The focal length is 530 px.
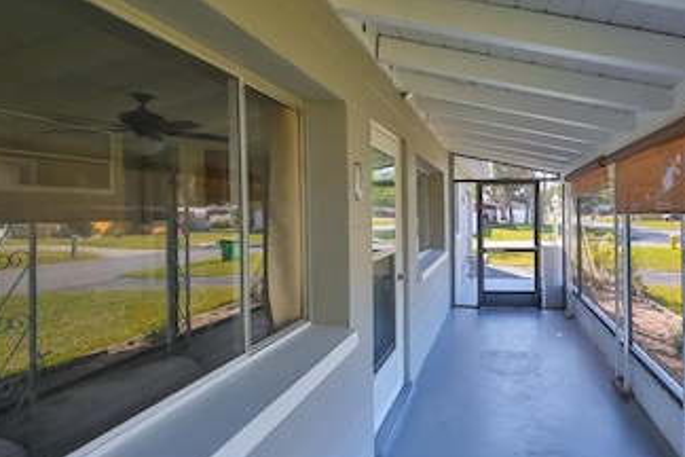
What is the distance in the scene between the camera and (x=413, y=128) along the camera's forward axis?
4.67 meters

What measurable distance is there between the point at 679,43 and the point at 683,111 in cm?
57

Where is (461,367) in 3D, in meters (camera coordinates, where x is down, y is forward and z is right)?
(1.29, 4.86, 1.16)

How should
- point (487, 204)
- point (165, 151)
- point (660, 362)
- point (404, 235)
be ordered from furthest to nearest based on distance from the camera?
point (487, 204) → point (404, 235) → point (660, 362) → point (165, 151)

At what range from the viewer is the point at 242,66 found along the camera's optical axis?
196 centimetres

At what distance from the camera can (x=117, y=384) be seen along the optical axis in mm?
1538

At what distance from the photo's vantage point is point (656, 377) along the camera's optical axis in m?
3.35

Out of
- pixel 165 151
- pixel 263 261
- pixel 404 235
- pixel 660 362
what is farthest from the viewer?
pixel 404 235

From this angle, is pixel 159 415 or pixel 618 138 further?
pixel 618 138

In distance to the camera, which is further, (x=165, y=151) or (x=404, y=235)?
(x=404, y=235)

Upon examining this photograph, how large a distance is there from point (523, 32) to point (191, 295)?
5.41ft

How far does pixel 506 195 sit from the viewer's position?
8.19m

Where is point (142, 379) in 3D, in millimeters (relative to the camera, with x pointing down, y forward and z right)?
(404, 1615, -505)

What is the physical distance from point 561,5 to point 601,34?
0.83 ft

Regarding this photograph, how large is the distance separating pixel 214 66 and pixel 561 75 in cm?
195

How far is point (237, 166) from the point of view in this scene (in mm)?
2110

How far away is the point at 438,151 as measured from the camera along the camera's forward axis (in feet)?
21.4

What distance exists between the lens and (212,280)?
199 cm

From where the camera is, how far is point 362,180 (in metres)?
2.95

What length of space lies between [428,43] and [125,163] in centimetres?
194

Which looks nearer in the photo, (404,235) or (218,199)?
(218,199)

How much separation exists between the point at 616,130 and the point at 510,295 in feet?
14.8

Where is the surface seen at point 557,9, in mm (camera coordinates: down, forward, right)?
(-914, 2017, 897)
